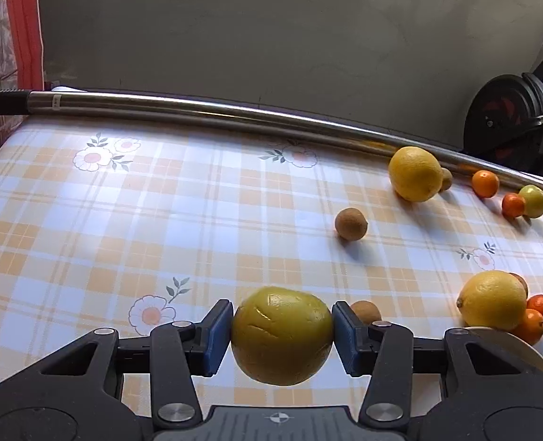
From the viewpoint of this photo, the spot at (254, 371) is 12 cm away.
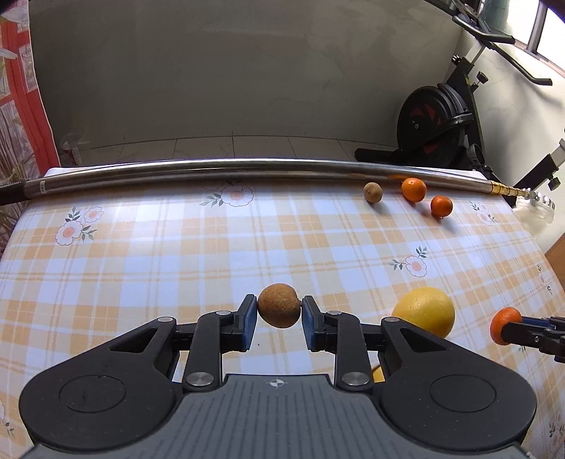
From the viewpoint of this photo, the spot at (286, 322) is 14 cm away.
